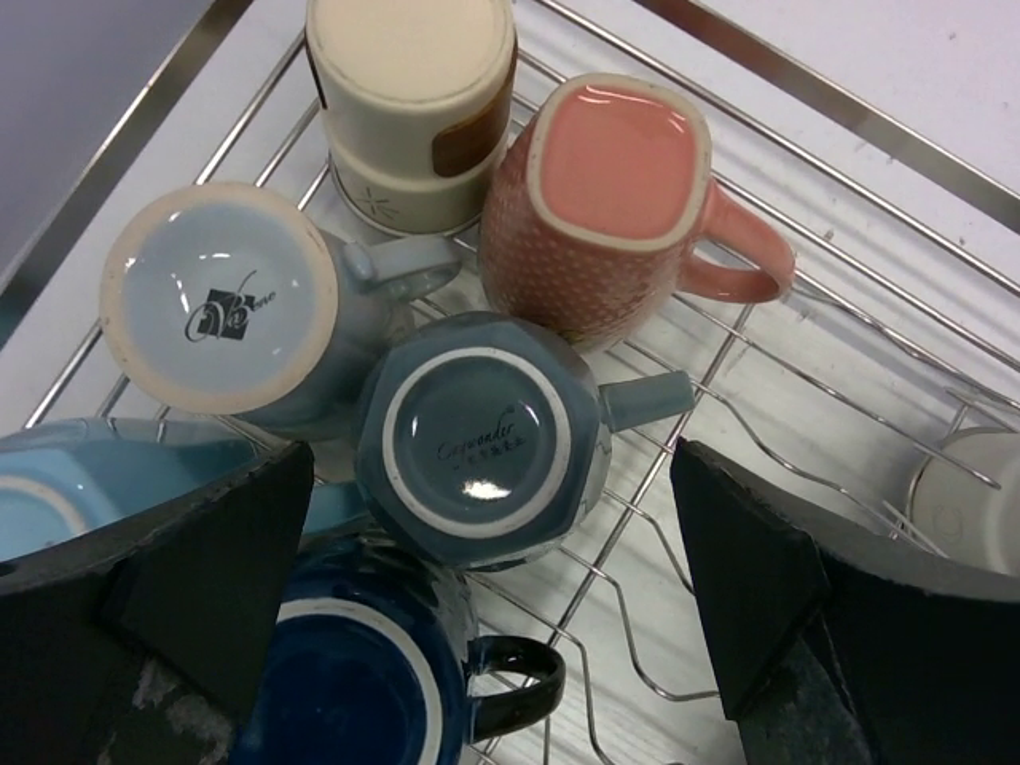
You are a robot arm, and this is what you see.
If this image were shown on a transparent display and viewed from its front, is the upside-down grey-teal mug near (478, 439) to the right or left of the light blue mug near (223, 311)? Answer: right
If the light blue mug near (223, 311) got shoved away from the beige tumbler, would it move to the right from the camera's view? Answer: no
For an arm entering from the left edge of the camera's view, which of the salmon pink mug near (614, 200) or the beige tumbler is first in line? Answer: the beige tumbler
For someone standing behind the camera and facing the same way, is the navy mug near (359, 678) to their left or right of the salmon pink mug near (614, 200)? Answer: left
Scanning the photo from top to bottom, which of the upside-down grey-teal mug near (478, 439) or the light blue mug near (223, 311) would you reach last? Answer: the upside-down grey-teal mug
